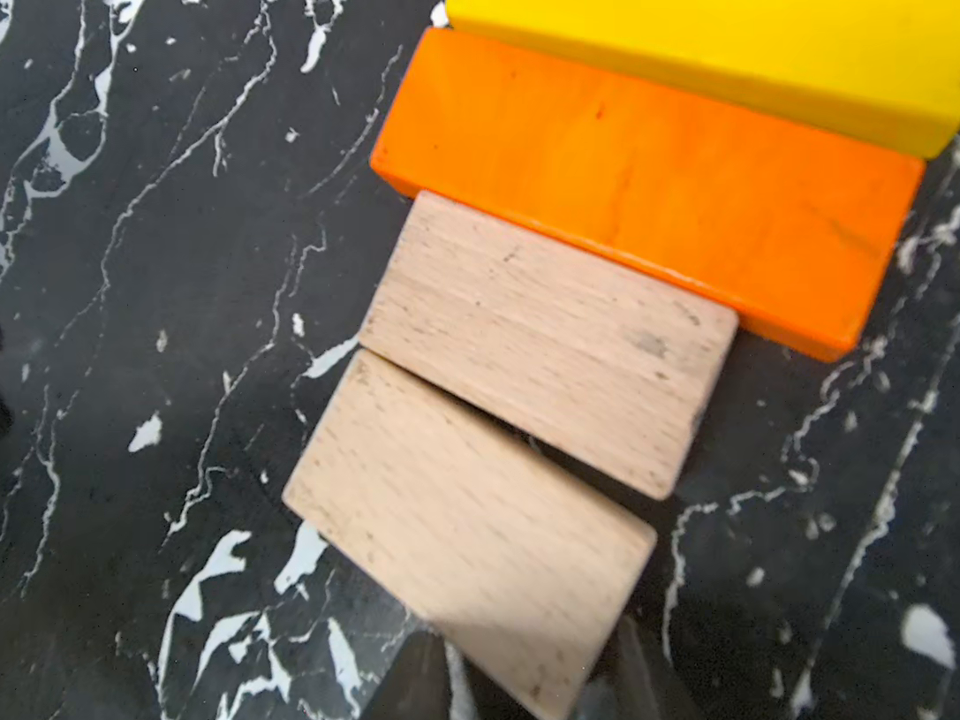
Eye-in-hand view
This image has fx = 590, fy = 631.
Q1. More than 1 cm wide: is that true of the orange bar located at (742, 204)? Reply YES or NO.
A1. YES

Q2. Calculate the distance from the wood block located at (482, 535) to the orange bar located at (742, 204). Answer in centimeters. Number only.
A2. 6.2

